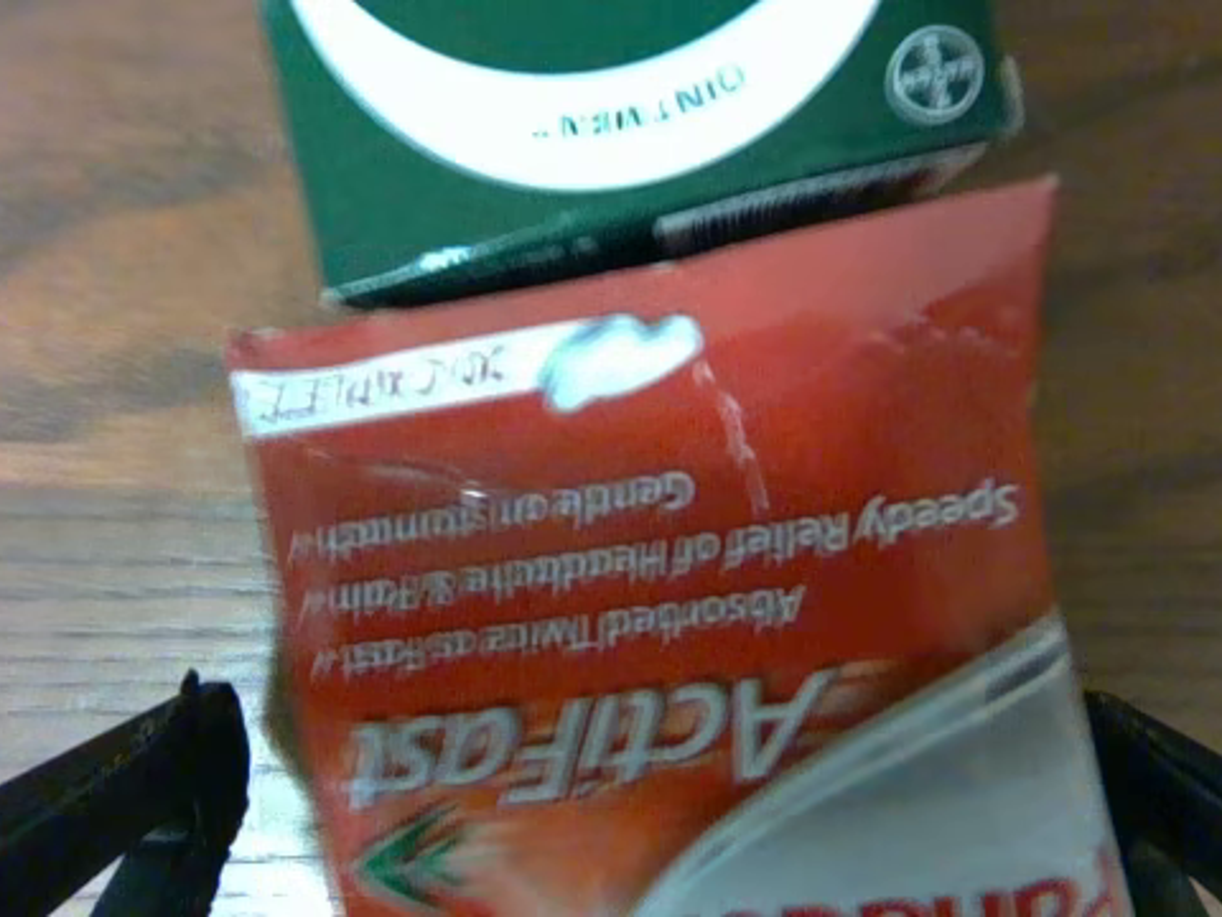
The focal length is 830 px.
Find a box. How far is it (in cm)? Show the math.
Location: (543, 141)
Opposite edges: (296, 154), (978, 154)
Apparent size = 978 - 296 = 682 px
Actual size ≈ 6.1 cm
Depth = focal length × actual size / apparent size = 830 × 6.1 / 682 = 7.4 cm
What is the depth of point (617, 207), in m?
0.071
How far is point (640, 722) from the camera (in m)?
0.067
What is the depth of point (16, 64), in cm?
10.0
